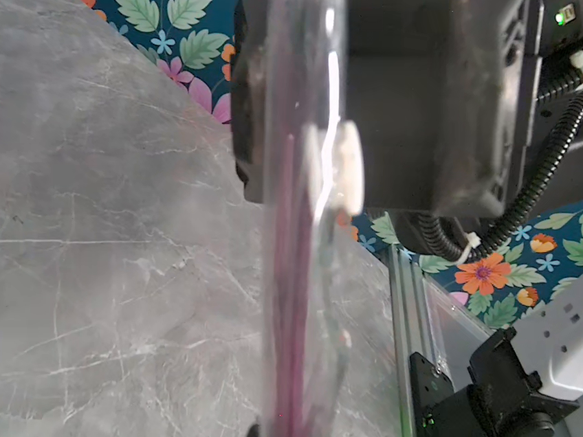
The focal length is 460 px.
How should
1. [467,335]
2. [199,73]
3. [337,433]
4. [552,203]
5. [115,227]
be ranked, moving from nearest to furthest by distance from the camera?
[552,203], [115,227], [337,433], [199,73], [467,335]

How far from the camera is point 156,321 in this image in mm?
380

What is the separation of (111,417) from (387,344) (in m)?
0.371

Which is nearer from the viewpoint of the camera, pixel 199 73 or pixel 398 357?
pixel 398 357

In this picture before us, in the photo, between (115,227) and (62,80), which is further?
(62,80)

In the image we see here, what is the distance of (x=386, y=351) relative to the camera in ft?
1.911

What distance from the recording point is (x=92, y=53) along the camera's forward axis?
1.777 ft

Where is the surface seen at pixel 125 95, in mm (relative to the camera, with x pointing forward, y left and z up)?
(538, 196, 138)

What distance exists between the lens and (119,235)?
1.334ft

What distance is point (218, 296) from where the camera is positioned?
444mm

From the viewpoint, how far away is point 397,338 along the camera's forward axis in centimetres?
62.3

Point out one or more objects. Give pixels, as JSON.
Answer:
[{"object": "white snap", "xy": [346, 161]}, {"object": "pouch", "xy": [302, 269]}]

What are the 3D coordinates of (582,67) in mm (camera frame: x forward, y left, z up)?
(209, -136, 66)

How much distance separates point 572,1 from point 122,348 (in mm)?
339

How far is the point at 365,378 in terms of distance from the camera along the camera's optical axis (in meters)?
0.519

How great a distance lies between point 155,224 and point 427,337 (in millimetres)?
429

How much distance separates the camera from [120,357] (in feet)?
1.117

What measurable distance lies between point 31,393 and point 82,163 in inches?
8.17
